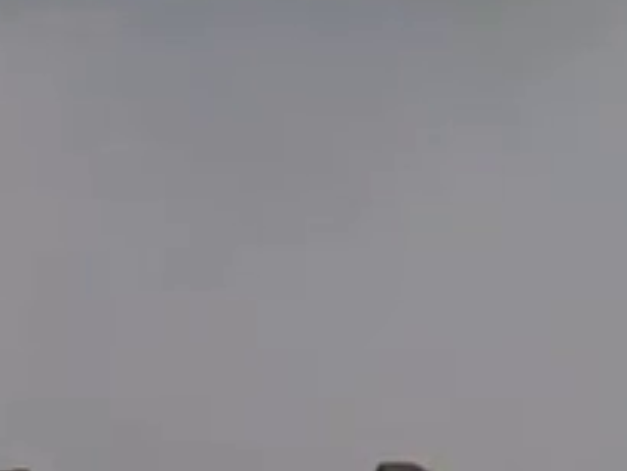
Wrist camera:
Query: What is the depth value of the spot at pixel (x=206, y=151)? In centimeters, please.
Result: Around 21.9 centimeters.
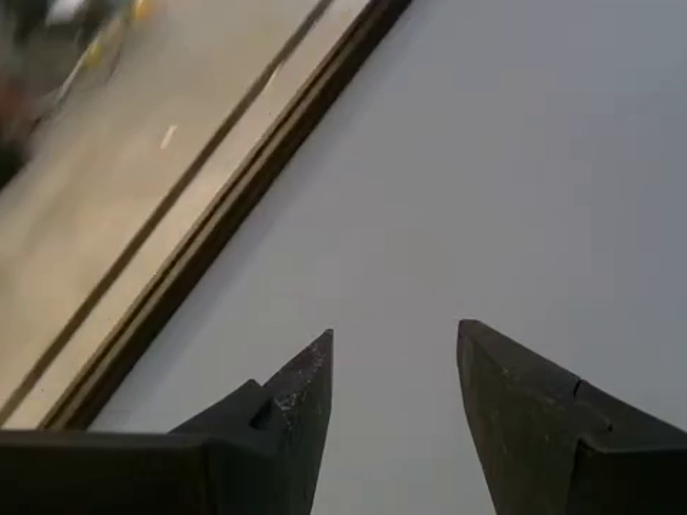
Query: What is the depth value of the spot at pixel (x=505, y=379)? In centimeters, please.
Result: Around 7.5 centimeters.
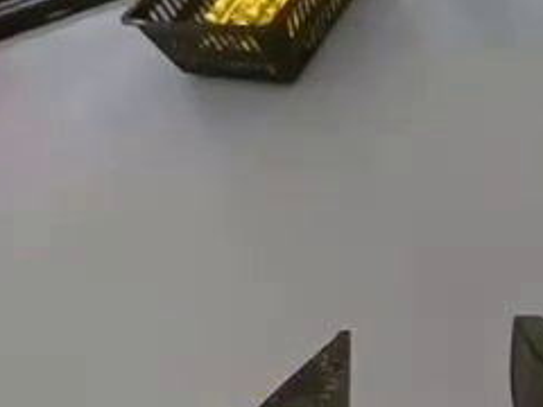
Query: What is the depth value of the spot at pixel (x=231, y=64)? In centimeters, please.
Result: Around 45.1 centimeters.
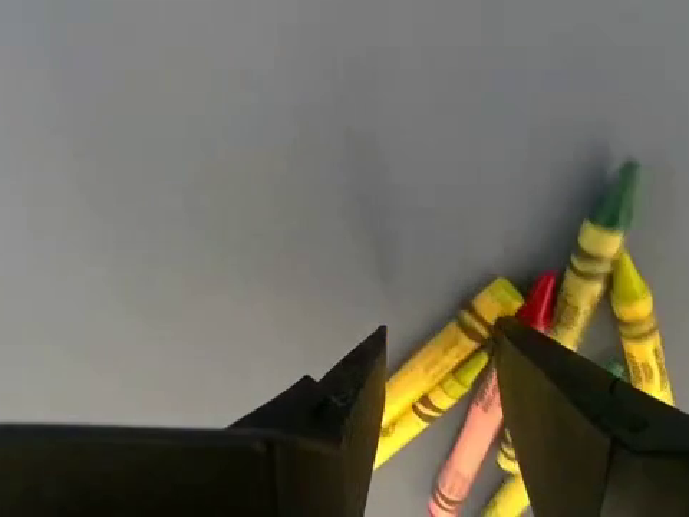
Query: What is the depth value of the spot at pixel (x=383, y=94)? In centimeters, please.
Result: Around 8.9 centimeters.
